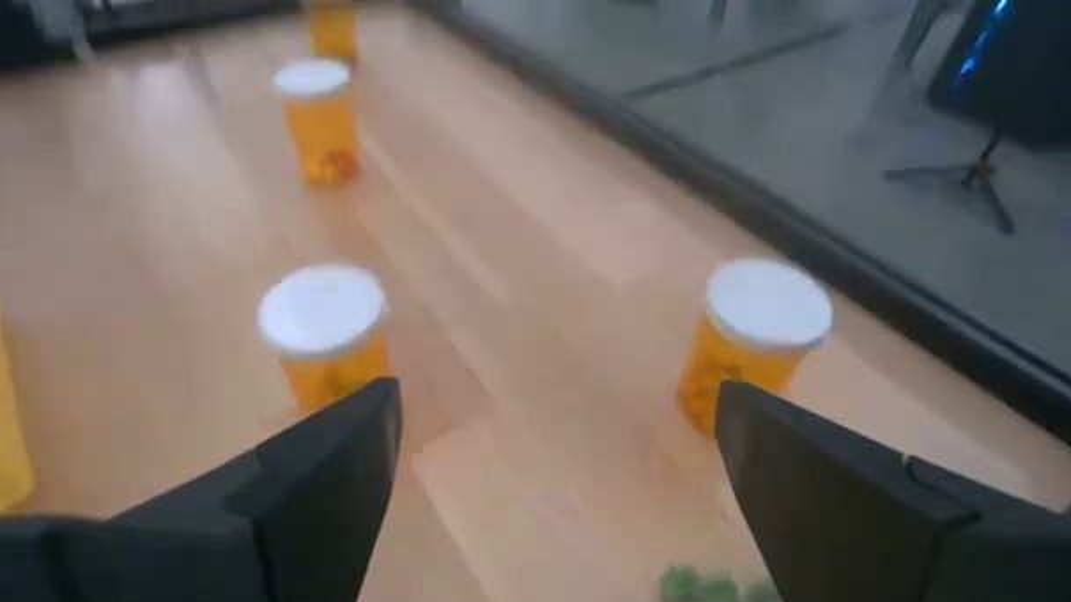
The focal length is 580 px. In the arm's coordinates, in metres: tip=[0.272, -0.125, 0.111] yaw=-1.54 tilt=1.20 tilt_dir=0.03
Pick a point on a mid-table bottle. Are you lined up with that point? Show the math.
Mid-table bottle: pixel (324, 337)
Spot straight below the gripper: below the picture
Gap right in the picture ≈ -0.073 m
Gap up in the picture ≈ 0.072 m
Picture right, in the arm's axes = (cos(yaw), sin(yaw)) = (cos(-1.54), sin(-1.54)) = (0.031, -1.000)
Picture up, in the arm's axes = (-sin(yaw), cos(yaw)) = (1.000, 0.031)
Move = gap right × picture right + gap up × picture up = -0.073 × (0.031, -1.000) + 0.072 × (1.000, 0.031) = (0.070, 0.075) m
Goal = tip + move = (0.272, -0.125) + (0.070, 0.075) = (0.342, -0.050) m
Length of the move = √(0.070² + 0.075²) = 0.103 m
Lined up (within 0.02 m)? 0.103 ≥ 0.02, so no
